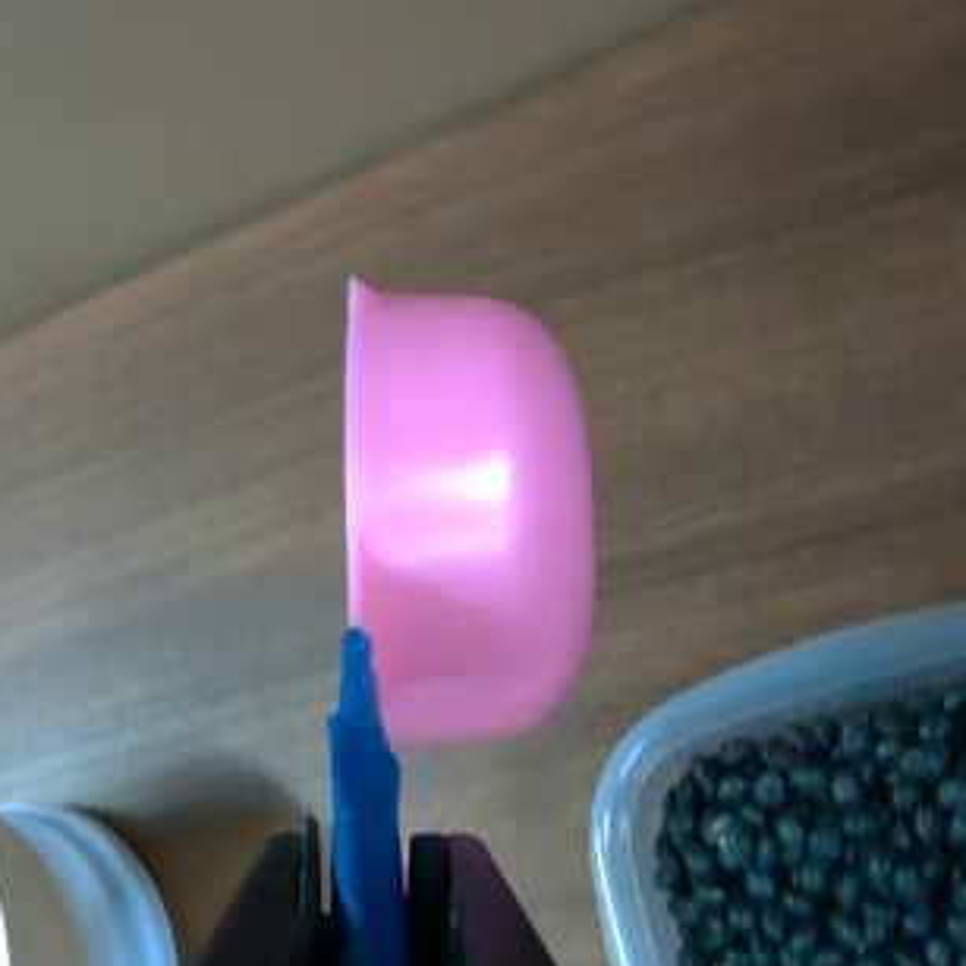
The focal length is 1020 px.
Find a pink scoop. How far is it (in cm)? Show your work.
Pixel: (470, 467)
Opposite edges: (347, 512), (589, 512)
Span in pixels = 589 - 347 = 242 px
Physical span ≈ 3.2 cm
Distance = focal length * physical span / span in pixels = 1020 * 3.2 / 242 = 13.5 cm
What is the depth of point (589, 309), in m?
0.409
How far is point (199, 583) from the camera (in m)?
0.441
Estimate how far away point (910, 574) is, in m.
0.329
